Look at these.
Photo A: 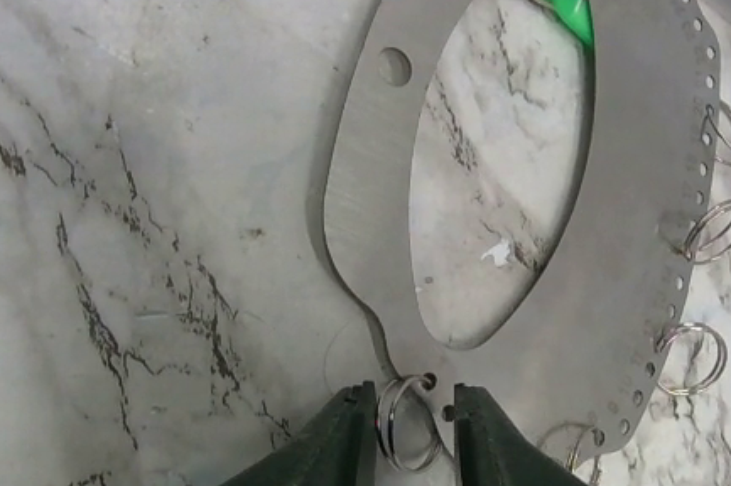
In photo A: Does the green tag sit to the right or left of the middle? right
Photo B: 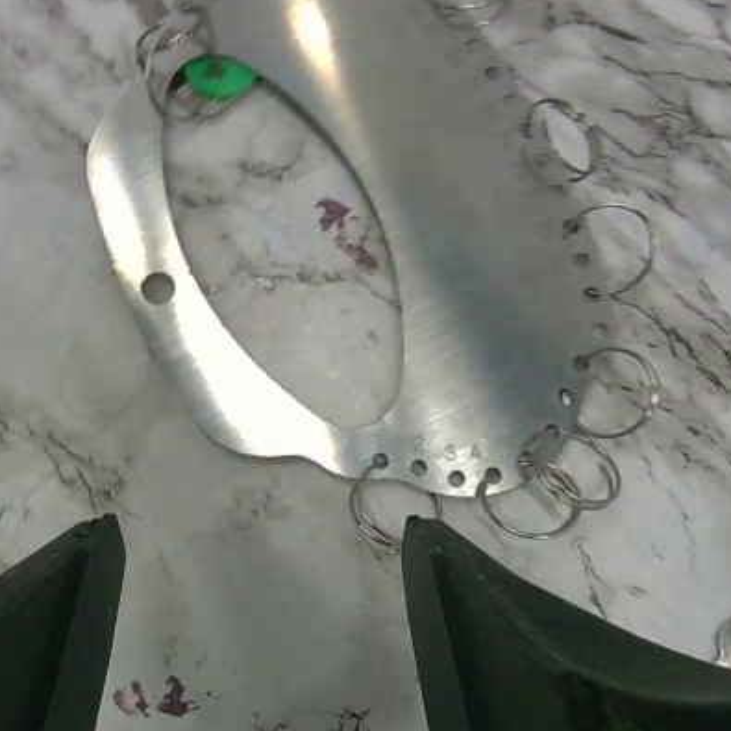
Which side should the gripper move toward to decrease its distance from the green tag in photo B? left
